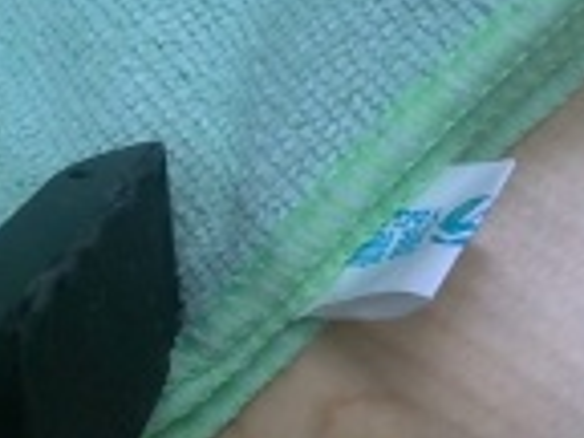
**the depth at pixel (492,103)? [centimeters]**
8.9

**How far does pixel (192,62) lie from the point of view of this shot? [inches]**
3.8

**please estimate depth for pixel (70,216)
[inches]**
3.0

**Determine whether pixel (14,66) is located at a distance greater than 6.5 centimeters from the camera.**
yes

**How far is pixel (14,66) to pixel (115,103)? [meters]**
0.015

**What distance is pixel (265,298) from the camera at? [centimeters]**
9.0

